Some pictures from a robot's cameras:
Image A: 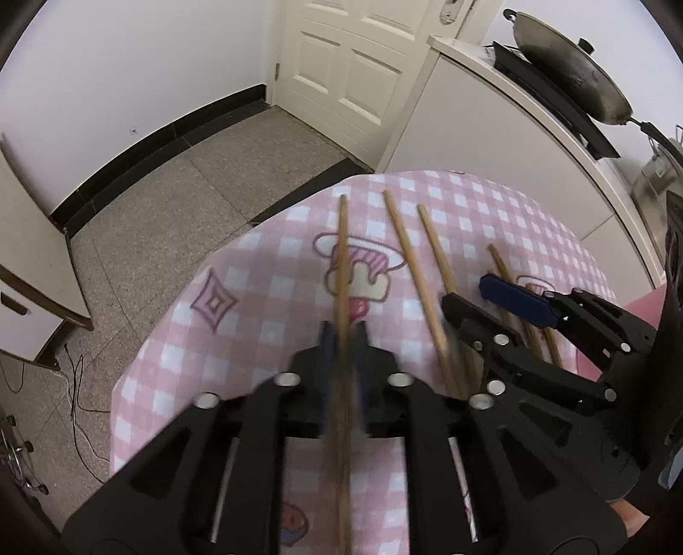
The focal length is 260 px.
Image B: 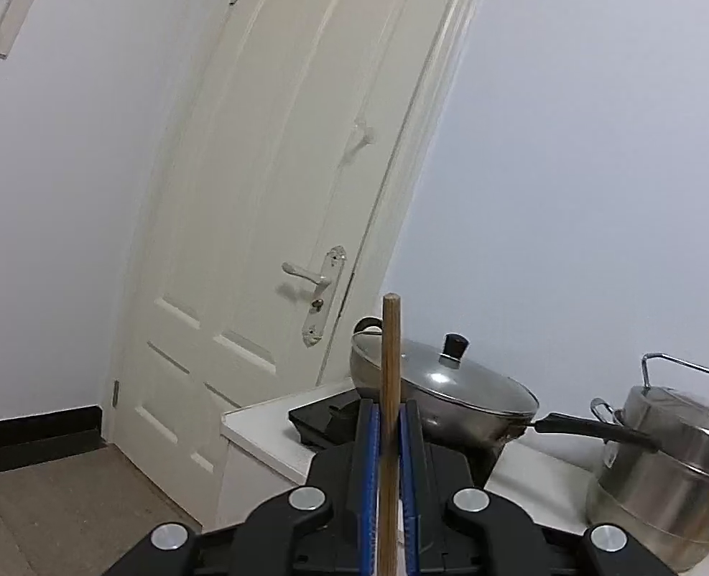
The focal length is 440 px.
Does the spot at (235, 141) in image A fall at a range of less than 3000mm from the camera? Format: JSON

{"value": true}

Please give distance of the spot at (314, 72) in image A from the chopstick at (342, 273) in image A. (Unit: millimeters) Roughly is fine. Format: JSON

{"value_mm": 1263}

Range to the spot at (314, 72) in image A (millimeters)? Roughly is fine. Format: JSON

{"value_mm": 1007}

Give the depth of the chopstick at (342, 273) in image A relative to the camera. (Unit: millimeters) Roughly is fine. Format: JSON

{"value_mm": 141}

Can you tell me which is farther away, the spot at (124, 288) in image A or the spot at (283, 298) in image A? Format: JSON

{"value": "spot at (124, 288) in image A"}

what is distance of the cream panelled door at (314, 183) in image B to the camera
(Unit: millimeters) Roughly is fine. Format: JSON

{"value_mm": 1118}

